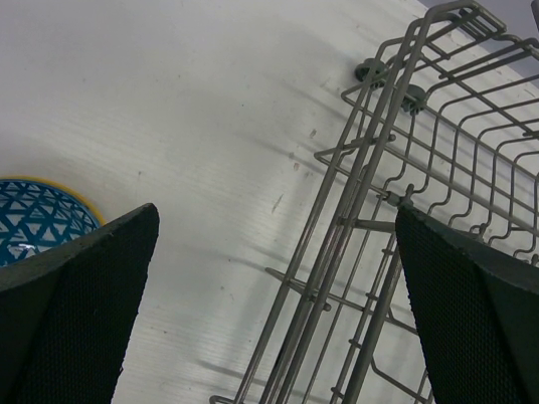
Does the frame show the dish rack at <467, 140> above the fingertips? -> Yes.
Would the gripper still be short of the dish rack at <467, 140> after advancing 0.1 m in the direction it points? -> Yes.
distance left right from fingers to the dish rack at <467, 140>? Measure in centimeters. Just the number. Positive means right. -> +21.1
